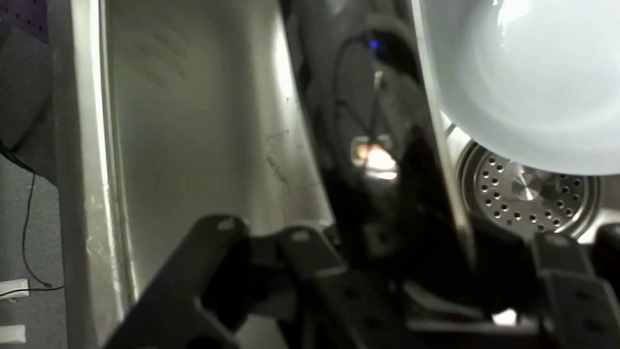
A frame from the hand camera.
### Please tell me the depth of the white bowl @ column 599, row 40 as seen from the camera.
12.8 in

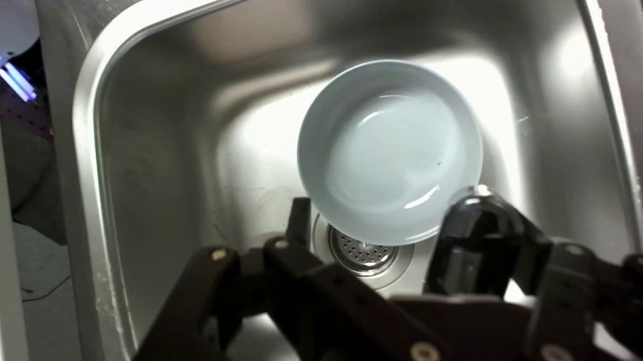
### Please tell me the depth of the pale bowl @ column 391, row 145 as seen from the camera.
16.9 in

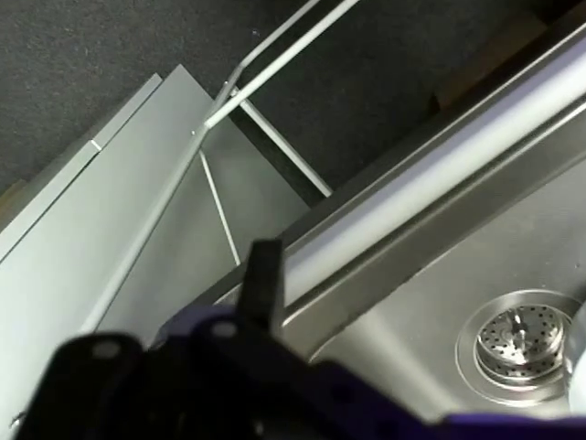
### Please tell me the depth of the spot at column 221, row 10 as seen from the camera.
47.9 in

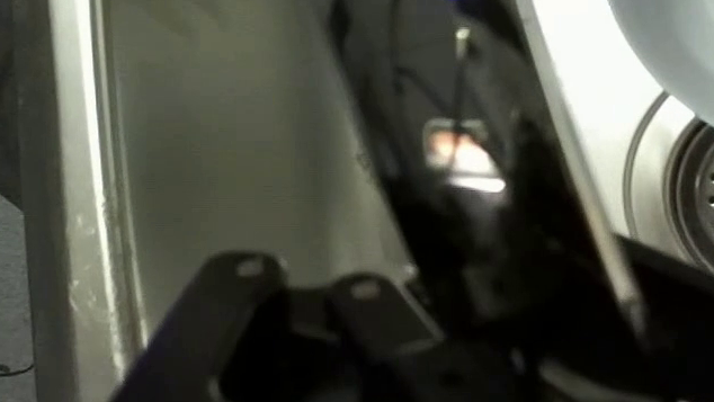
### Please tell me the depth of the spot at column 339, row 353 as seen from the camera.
4.5 in

